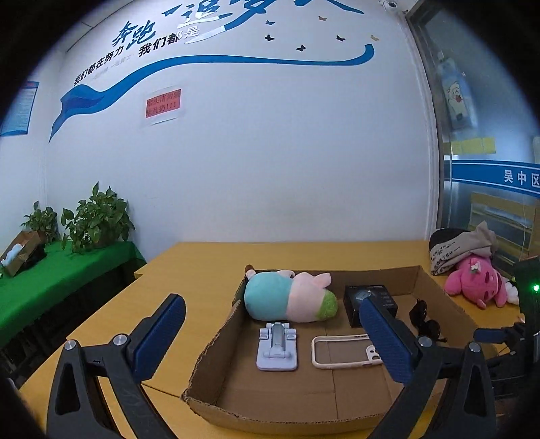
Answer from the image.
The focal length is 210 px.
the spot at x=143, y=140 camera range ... 89 cm
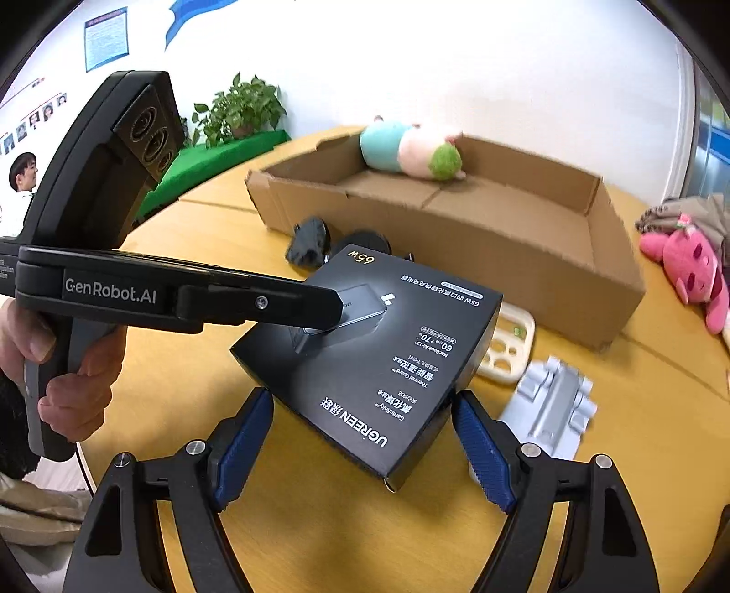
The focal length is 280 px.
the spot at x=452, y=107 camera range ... 74 cm
